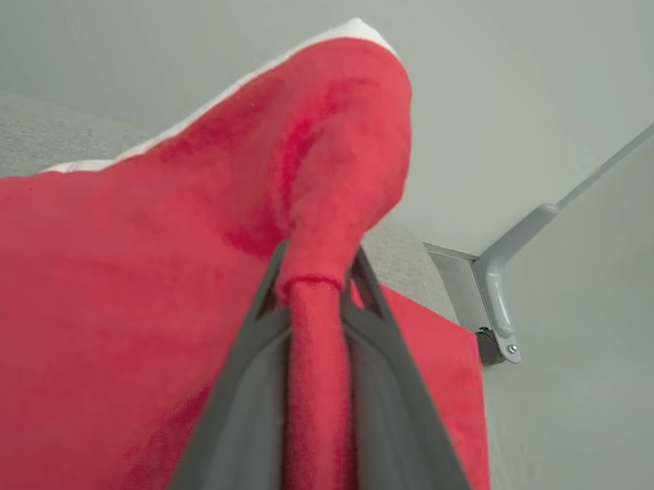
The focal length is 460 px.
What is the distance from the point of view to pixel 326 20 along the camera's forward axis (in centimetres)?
49.4

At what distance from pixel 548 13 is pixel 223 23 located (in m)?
0.364

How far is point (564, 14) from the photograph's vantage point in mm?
514

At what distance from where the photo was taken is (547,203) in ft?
2.532

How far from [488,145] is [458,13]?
0.215 meters

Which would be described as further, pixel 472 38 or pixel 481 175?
pixel 481 175

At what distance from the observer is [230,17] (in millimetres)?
484

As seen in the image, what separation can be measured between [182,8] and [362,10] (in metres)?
0.195

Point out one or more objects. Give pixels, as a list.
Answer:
- red garment [77, 327]

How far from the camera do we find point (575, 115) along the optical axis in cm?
63.0

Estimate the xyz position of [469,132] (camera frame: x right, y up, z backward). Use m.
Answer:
(0.199, 0.157, -0.641)

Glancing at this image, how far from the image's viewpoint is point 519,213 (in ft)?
2.583

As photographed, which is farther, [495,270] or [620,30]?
[495,270]

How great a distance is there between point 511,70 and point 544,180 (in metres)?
0.228

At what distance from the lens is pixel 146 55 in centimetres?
51.0

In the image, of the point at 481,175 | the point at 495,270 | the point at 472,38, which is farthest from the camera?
the point at 495,270

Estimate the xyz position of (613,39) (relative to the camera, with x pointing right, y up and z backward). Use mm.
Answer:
(340, 244, -541)

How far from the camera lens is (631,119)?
0.642 metres
